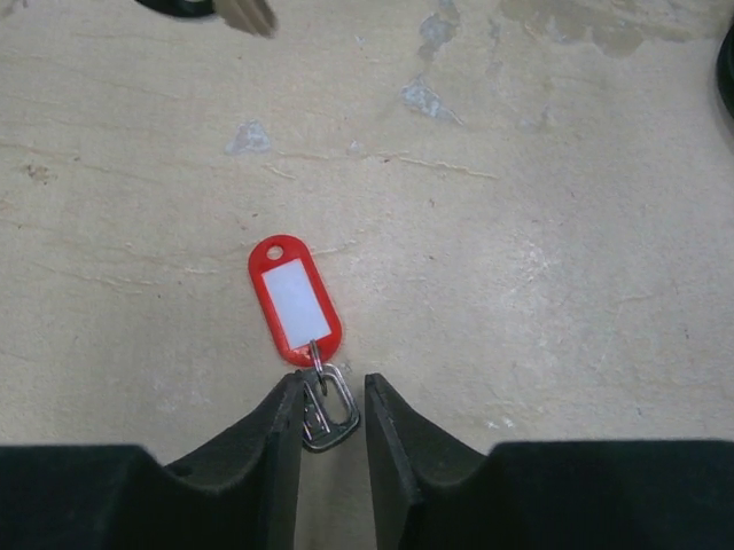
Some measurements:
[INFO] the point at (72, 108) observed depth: 8.0 inches
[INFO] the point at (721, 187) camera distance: 7.0 inches
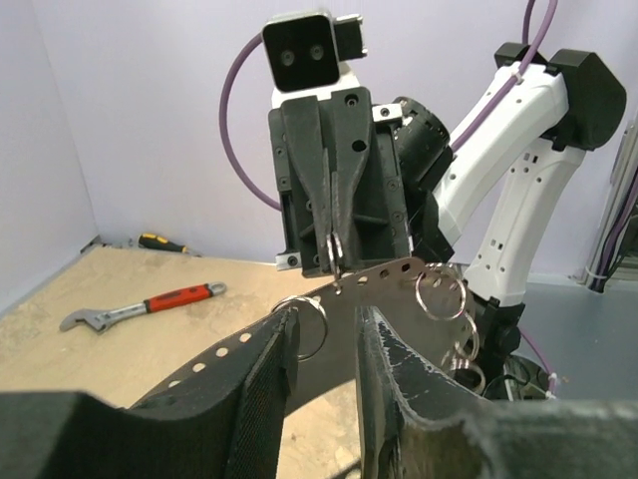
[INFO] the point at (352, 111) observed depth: 9.1 inches
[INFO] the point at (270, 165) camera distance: 32.3 inches
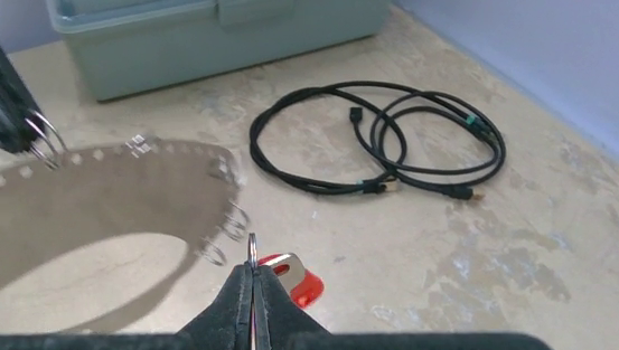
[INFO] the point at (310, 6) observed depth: 22.9 inches
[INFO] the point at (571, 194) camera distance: 20.4 inches
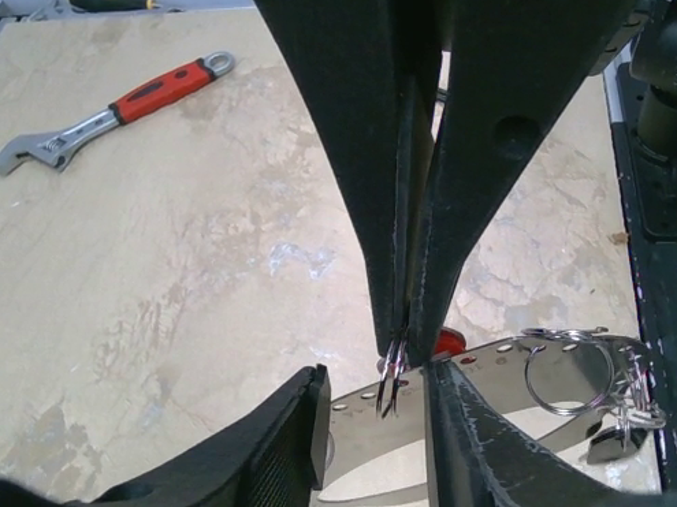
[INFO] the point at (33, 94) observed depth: 27.5 inches
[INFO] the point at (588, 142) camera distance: 19.9 inches
